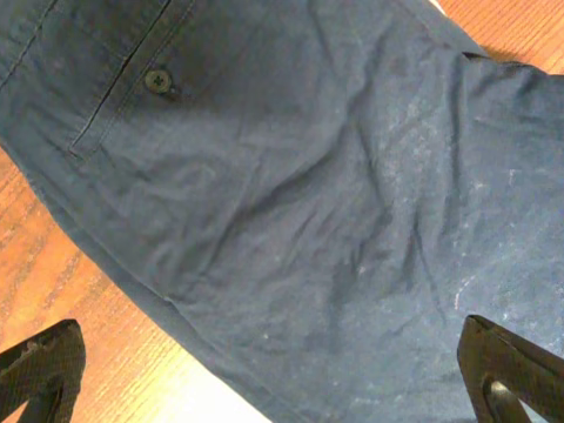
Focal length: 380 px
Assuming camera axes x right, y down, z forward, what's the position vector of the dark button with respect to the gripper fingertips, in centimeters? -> (-6.8, -11.7, 14.1)
